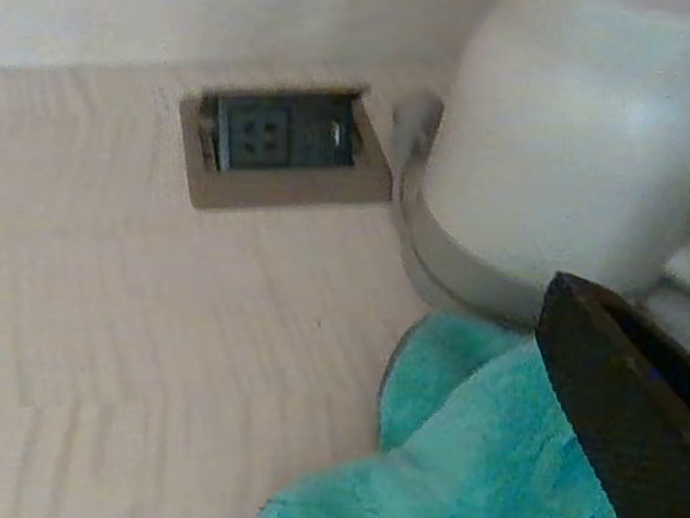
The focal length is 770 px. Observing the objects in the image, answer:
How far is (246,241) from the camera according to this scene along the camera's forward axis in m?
0.484

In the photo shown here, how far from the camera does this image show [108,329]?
0.414m

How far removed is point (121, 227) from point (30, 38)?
0.203 m

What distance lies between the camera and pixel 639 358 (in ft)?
0.350

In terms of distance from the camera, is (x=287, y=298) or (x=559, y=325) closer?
(x=559, y=325)

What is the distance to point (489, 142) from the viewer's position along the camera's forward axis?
0.396 metres

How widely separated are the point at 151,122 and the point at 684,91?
34.7 cm

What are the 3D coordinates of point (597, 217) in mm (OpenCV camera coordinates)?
(112, -18, 384)

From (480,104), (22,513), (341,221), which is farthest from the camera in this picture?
(341,221)

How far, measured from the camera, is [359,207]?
52.2 centimetres

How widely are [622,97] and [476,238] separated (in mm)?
98

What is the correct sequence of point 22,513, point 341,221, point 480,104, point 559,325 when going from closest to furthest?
point 559,325
point 22,513
point 480,104
point 341,221

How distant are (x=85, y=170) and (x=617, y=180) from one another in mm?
325

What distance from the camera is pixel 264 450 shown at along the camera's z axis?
0.374 m

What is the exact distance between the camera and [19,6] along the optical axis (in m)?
0.553

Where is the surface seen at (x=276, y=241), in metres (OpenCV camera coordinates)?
(-0.044, -0.011, 0.488)

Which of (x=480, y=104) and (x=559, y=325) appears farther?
(x=480, y=104)

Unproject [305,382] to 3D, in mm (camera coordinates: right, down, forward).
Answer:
(-22, 65, 410)

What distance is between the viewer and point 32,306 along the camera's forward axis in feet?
1.367

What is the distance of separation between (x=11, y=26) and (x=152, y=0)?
10.9 centimetres

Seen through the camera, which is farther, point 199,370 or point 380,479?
point 199,370

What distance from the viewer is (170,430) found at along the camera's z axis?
0.374 m

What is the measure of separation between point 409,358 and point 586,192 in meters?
0.108
